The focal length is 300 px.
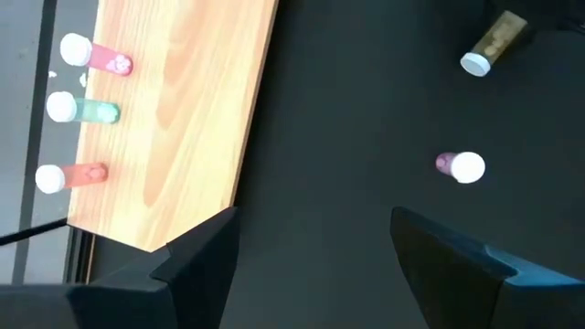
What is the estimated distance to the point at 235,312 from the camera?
1.230 ft

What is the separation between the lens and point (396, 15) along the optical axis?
1.006ft

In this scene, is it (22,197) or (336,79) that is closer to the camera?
(336,79)

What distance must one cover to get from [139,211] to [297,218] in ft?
0.597

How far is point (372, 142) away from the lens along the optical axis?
0.324 m

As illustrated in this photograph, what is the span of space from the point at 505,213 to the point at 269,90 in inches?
11.25

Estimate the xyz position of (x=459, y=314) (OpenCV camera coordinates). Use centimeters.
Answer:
(4.0, 3.6, 7.2)

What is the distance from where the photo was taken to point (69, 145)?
1.320 ft

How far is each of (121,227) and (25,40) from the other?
306mm

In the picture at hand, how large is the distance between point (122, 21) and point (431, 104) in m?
0.344

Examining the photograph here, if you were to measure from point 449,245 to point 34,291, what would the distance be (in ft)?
0.264

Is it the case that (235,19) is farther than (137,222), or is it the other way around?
(137,222)

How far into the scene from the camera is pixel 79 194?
351 millimetres

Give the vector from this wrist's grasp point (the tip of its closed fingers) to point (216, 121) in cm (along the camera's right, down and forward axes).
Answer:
(-9.3, -6.8, 20.2)

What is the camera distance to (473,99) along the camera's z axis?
30.0 cm

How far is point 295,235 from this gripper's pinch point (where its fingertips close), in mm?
249

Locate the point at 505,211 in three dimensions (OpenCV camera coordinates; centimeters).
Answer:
(21.8, 4.6, 30.3)

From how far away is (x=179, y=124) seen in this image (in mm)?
319

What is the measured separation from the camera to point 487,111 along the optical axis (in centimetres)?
29.8

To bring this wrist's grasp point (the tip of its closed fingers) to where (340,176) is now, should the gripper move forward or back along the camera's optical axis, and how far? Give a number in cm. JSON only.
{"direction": "forward", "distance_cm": 22.4}

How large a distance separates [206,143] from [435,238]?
0.274 meters

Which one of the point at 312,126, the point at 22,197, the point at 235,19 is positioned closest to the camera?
the point at 235,19

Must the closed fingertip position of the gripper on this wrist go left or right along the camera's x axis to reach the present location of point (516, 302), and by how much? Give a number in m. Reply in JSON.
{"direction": "right", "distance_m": 0.032}

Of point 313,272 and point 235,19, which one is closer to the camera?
point 235,19

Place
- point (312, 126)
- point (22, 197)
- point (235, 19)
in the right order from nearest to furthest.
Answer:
point (235, 19) → point (312, 126) → point (22, 197)

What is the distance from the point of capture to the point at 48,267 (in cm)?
43.0

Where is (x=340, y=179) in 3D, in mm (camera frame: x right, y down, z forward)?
(51, 14, 334)
